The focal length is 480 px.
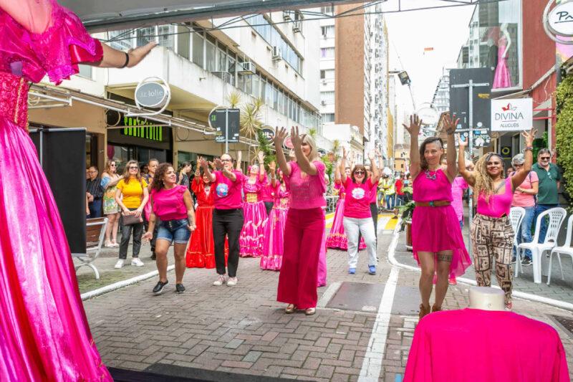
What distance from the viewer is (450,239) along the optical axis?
498 cm

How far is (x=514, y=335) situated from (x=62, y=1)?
4728 millimetres

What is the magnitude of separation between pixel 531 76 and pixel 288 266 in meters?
15.1

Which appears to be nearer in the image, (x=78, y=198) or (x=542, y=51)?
(x=78, y=198)

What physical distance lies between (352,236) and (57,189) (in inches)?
201

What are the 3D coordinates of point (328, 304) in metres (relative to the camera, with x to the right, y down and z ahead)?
(0.54, 1.45, 6.16)

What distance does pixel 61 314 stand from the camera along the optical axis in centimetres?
231

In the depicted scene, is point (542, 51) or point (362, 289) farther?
point (542, 51)

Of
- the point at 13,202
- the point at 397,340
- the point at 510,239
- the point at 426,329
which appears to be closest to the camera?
the point at 426,329

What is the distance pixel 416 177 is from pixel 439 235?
672 millimetres

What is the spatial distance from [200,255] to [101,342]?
15.0 ft

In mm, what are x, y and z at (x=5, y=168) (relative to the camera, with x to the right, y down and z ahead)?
(-1344, -106, 2291)

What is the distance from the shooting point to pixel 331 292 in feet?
22.5

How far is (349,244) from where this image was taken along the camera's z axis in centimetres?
866

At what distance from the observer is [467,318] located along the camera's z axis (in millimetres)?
1872

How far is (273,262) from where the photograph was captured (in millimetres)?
8820

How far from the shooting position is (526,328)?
180 cm

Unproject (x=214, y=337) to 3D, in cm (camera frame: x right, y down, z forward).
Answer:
(-71, 144, 471)

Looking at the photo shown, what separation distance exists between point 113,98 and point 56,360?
50.2 feet

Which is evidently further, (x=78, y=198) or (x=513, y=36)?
(x=513, y=36)

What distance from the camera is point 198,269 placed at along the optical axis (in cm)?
896

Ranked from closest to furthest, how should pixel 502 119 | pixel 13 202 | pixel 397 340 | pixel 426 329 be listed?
pixel 426 329 < pixel 13 202 < pixel 397 340 < pixel 502 119

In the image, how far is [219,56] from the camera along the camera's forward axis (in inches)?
851
